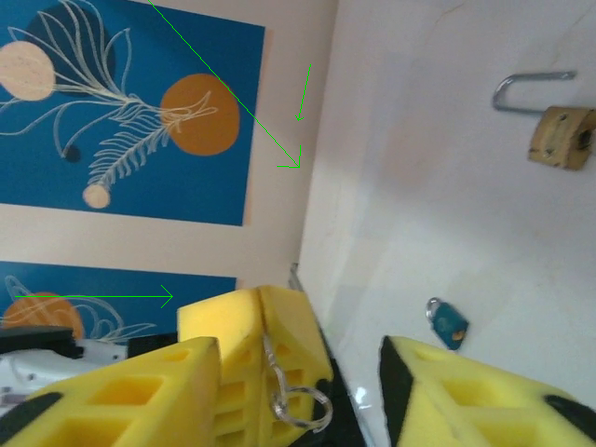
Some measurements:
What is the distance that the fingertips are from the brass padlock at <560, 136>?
about 0.175 meters

